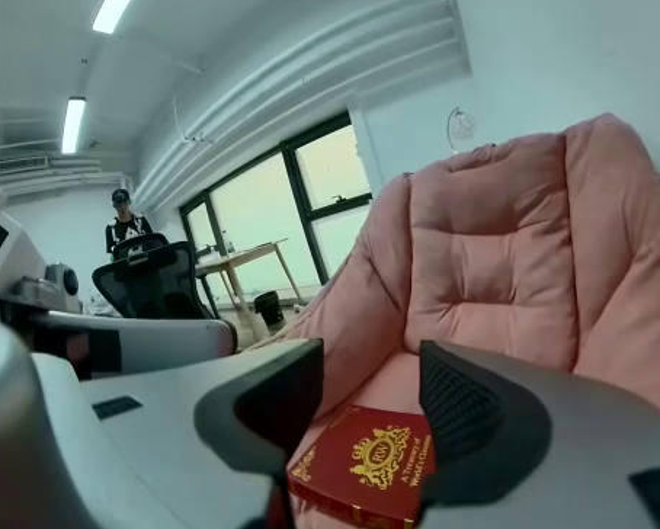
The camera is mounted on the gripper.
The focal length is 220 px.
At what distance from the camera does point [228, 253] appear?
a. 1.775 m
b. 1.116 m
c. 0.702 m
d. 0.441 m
a

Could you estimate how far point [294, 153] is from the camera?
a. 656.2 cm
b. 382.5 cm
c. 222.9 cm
c

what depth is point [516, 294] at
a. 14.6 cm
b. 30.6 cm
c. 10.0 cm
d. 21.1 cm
b

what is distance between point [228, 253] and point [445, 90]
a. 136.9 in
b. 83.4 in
b

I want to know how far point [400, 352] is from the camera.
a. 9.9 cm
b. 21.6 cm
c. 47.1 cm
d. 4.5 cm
c

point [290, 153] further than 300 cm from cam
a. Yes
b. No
b

